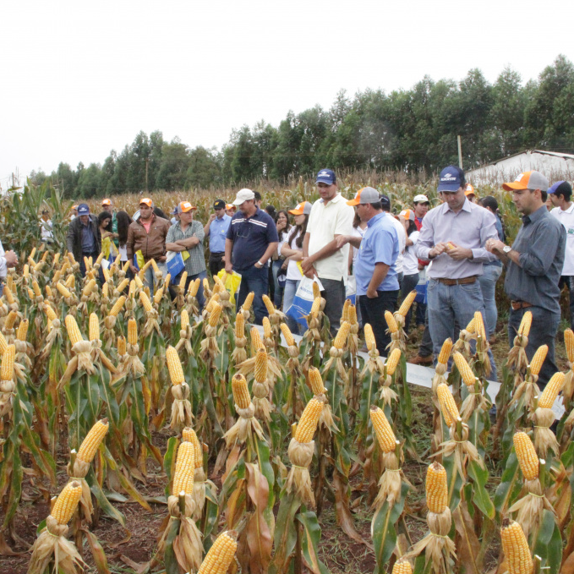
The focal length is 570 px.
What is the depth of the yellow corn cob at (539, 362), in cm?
268.2
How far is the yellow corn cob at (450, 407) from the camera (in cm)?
202.7
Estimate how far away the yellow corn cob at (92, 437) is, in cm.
176.8
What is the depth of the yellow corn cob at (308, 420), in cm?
172.0
